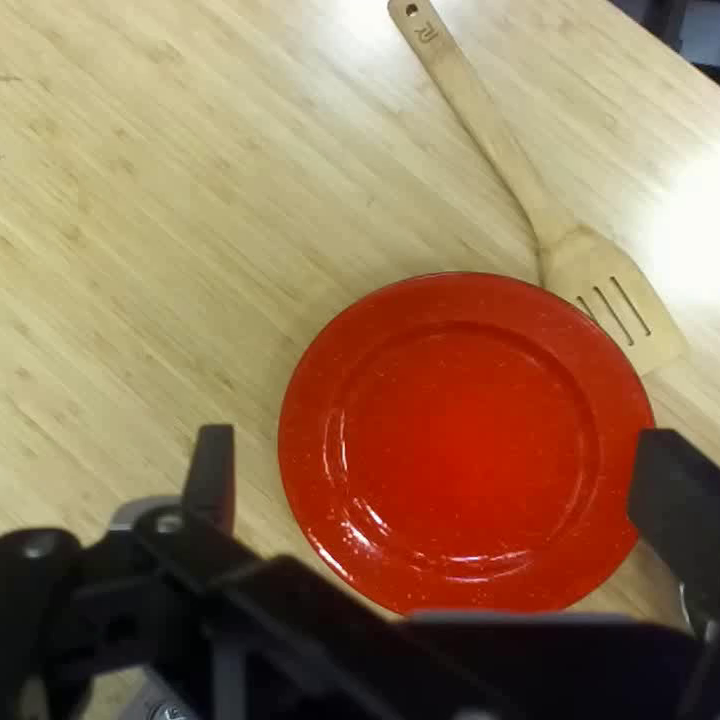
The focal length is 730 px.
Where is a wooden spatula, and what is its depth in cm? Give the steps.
Location: (588, 271)
Edges: (425, 67), (660, 365)
Span in the image = sqrt((660 - 425)^2 + (365 - 67)^2) = 380 px
Physical span ≈ 25.4 cm
Distance = focal length * physical span / span in the image = 730 * 25.4 / 380 = 48.8 cm
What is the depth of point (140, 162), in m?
0.56
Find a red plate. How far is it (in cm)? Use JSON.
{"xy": [464, 416], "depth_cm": 53.3}
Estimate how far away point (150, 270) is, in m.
0.58
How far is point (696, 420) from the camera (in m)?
0.49
